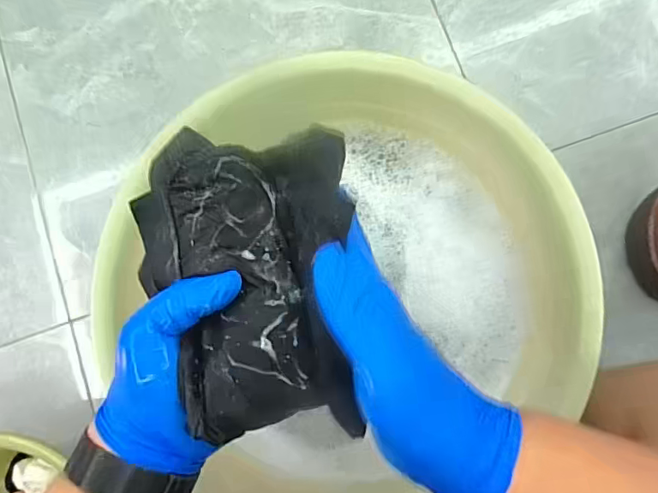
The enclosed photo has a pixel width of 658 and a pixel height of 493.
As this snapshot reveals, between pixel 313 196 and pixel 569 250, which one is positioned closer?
pixel 313 196

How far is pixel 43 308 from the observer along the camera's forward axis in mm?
929

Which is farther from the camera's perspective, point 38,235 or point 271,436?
point 38,235

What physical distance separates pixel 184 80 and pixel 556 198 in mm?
785

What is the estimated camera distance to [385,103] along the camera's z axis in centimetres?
51.8

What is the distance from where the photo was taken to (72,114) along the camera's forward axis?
958mm

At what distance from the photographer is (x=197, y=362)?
26.7 cm

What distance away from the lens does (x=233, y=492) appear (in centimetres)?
42.3

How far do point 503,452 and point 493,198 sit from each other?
0.997 feet

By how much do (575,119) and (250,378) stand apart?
86.3 cm

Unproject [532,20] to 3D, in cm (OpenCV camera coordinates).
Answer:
(40.0, -44.5, 95.4)

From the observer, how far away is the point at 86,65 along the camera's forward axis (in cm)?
95.7

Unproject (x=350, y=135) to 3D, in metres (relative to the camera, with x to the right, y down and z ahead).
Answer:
(0.023, -0.116, 0.506)

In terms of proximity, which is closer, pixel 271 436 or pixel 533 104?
pixel 271 436

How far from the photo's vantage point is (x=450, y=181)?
19.45 inches

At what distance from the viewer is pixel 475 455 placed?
0.761ft

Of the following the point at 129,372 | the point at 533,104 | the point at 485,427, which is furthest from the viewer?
the point at 533,104

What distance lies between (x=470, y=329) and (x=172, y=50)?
80.6cm

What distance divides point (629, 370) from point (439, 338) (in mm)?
158

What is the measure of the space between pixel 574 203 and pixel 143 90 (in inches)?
33.20

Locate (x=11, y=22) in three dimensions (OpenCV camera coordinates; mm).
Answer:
(-636, -449, 973)

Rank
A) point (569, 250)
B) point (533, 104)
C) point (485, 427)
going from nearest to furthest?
point (485, 427)
point (569, 250)
point (533, 104)

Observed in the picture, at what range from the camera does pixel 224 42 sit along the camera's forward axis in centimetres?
95.8
